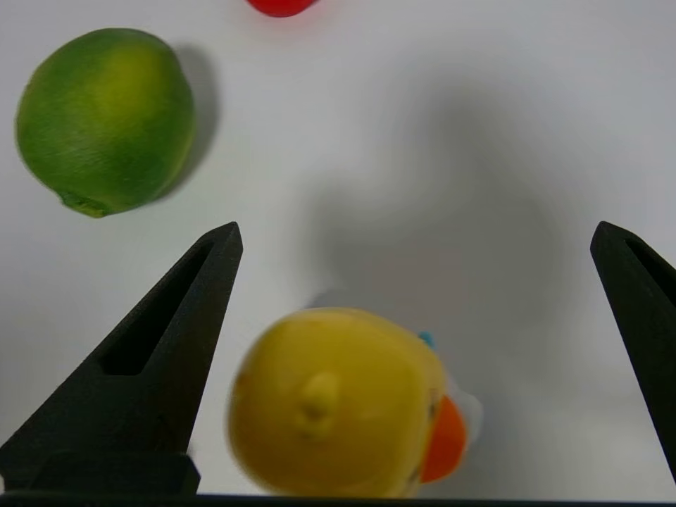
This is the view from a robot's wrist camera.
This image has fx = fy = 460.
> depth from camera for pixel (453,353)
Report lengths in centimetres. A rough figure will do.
21 cm
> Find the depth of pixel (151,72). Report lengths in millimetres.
203 mm
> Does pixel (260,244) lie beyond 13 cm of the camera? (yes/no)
yes
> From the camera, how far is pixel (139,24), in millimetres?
275 mm
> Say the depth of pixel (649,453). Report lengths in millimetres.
189 mm
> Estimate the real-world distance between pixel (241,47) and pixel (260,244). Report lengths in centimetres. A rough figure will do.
12 cm
